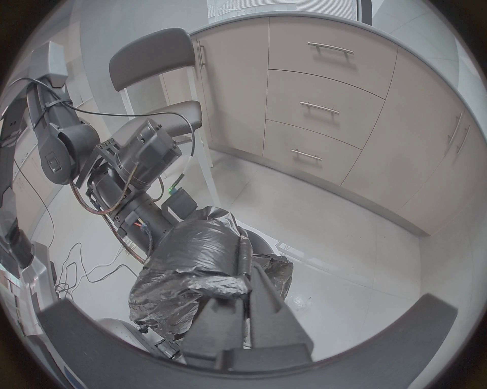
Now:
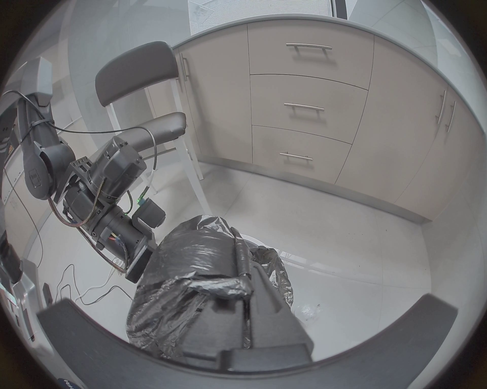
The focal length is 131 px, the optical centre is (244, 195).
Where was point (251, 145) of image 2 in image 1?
[263, 139]
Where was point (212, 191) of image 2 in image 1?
[221, 179]
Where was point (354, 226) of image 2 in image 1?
[354, 228]
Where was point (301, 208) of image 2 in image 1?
[305, 205]
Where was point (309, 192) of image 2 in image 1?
[315, 190]
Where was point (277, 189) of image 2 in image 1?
[284, 183]
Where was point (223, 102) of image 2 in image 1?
[239, 94]
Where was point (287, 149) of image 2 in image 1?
[298, 147]
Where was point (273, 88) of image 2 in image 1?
[290, 85]
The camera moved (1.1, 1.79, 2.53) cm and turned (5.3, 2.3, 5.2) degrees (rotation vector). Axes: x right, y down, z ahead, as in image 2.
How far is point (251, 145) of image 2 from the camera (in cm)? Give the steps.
Same point in image 1: (263, 139)
Lens distortion: small
Without the rotation = (263, 139) rotated by (-5.3, -2.3, -5.2) degrees = (253, 152)
Shift in y = 152 - 145 = 7 px, too small to triangulate
Depth by eye ≈ 64.0 cm
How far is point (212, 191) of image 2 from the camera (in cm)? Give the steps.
Same point in image 1: (221, 179)
Lens distortion: small
Without the rotation = (221, 179) rotated by (-5.3, -2.3, -5.2) degrees = (215, 193)
Shift in x = 215 - 212 = 3 px, too small to triangulate
Depth by eye ≈ 74.9 cm
